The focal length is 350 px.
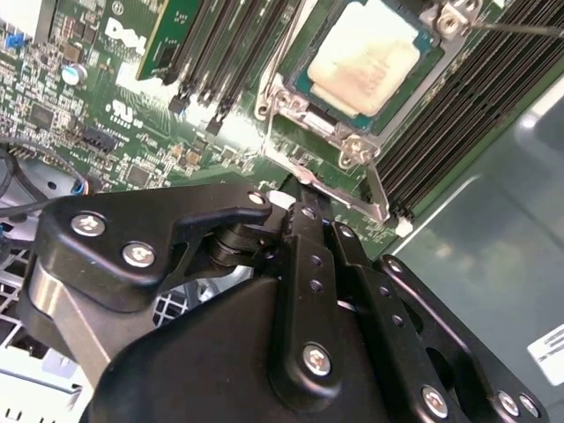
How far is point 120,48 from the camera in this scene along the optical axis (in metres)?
0.17

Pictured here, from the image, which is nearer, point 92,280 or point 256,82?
point 92,280

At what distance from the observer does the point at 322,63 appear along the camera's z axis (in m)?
0.17

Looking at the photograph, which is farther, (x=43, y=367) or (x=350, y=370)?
(x=43, y=367)

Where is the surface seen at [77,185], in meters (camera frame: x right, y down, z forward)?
(-0.117, -0.014, 0.199)

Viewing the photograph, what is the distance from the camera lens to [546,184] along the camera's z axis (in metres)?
0.16

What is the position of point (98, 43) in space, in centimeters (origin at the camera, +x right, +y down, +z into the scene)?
(-8.9, -8.1, 16.9)

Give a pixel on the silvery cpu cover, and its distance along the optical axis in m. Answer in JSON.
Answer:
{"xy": [322, 122], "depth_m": 0.185}

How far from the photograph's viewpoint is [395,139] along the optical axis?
194mm

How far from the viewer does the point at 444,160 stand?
0.656 ft

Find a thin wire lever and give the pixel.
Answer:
(515, 29)

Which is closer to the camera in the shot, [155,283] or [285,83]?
[155,283]

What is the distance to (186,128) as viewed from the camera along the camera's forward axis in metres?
0.19

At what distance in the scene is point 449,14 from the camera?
6.17 inches

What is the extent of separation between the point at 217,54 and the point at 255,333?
0.472 ft

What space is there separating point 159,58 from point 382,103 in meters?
0.11

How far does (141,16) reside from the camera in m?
0.16

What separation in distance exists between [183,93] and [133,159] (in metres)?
0.06

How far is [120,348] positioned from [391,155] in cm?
17.1

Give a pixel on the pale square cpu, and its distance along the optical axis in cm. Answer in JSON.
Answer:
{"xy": [366, 57], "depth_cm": 16.4}
